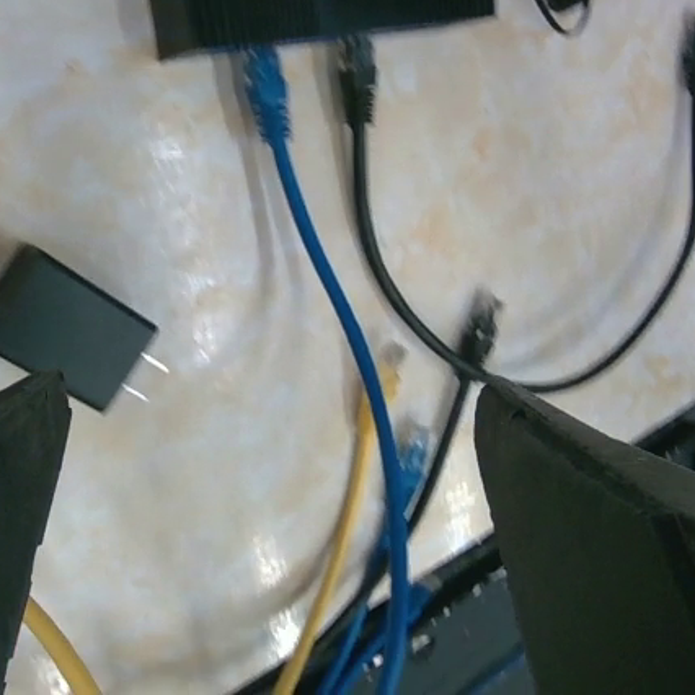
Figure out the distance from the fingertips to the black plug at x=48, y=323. 96 millimetres
